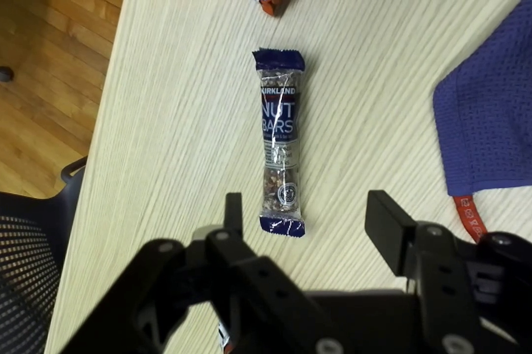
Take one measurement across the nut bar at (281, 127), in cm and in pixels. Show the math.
True size ~ 16.2 cm
Opposite edges: (278, 50), (286, 235)
Size in pixels = sqrt((286 - 278)**2 + (235 - 50)**2) = 185 px
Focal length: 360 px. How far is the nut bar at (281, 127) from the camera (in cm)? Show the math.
Depth = focal length * true size / size in pixels = 360 * 16.2 / 185 = 31.5 cm
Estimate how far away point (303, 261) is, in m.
0.35
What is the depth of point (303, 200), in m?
0.33
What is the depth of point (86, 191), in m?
0.45
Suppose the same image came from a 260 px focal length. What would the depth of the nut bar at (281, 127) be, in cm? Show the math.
Depth = focal length * true size / size in pixels = 260 * 16.2 / 185 = 22.8 cm
